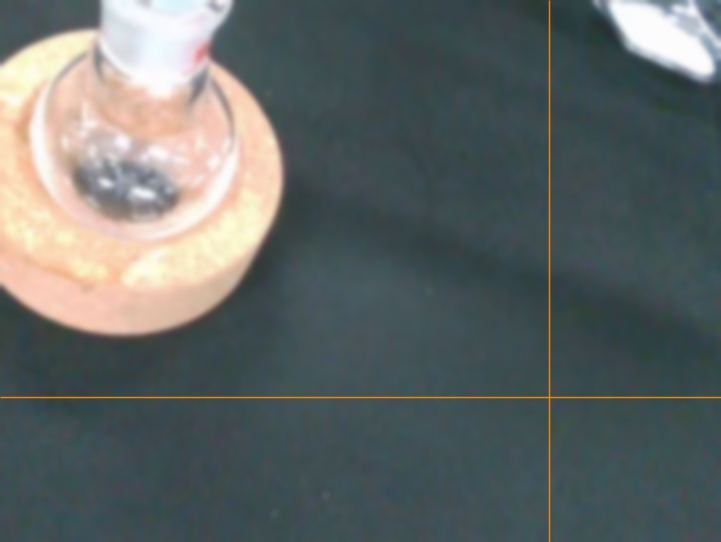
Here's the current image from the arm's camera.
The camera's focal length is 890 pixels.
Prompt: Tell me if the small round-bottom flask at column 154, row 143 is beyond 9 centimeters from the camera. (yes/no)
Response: yes

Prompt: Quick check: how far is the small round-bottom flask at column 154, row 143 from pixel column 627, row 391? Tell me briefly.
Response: Approximately 17.0 centimeters.

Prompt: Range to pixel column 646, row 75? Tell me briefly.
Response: Around 36.2 centimeters.

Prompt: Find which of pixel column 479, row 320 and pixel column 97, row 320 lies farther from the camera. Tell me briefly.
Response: The farther one is pixel column 479, row 320.

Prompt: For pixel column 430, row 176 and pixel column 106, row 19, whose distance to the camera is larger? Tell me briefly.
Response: Pixel column 430, row 176 is further away.

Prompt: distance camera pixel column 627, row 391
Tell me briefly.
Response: Pixel column 627, row 391 sits about 29.0 centimeters away.

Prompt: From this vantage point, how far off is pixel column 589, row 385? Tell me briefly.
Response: 28.6 centimeters from the camera.

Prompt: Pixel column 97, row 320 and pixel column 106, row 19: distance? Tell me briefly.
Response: Estimated: 7.9 centimeters.

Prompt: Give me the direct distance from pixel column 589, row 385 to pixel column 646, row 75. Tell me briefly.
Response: Around 14.4 centimeters, point to point.

